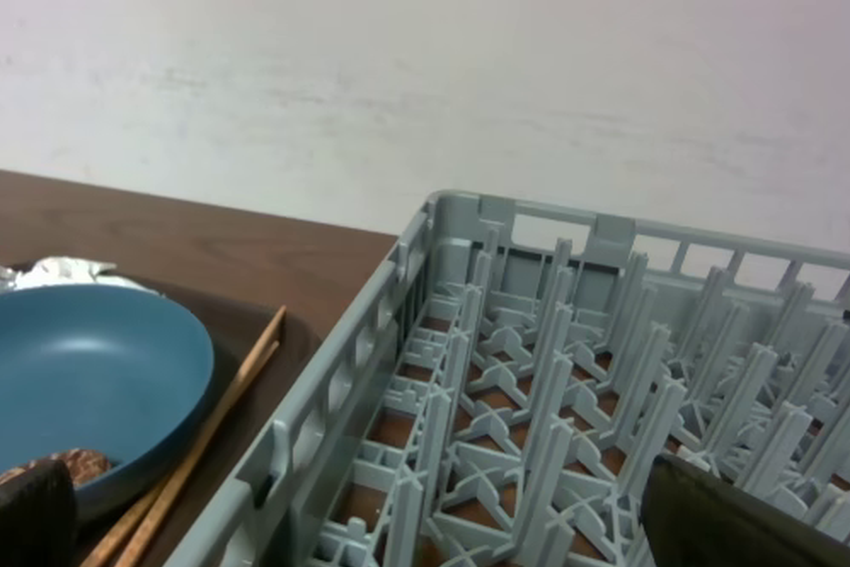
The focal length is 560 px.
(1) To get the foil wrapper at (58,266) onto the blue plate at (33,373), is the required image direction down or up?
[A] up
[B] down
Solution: [B]
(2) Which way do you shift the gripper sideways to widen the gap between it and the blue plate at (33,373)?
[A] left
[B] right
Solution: [B]
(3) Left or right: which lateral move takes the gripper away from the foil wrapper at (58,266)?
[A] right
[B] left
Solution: [A]
